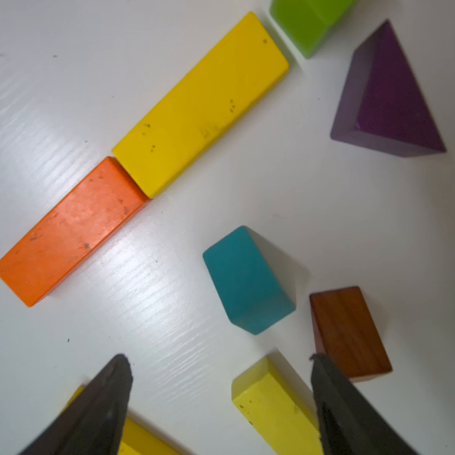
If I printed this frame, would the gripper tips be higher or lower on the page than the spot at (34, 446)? higher
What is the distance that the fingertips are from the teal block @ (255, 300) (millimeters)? 40
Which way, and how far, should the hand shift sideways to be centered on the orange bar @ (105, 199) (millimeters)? 60 to the left
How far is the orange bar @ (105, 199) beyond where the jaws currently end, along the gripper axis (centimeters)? 6.3
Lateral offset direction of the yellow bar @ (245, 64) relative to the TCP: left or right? right
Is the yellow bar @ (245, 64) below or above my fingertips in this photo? above
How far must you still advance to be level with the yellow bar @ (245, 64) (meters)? 0.079
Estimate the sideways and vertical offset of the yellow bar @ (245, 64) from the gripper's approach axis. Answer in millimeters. 12 to the right; 97 up
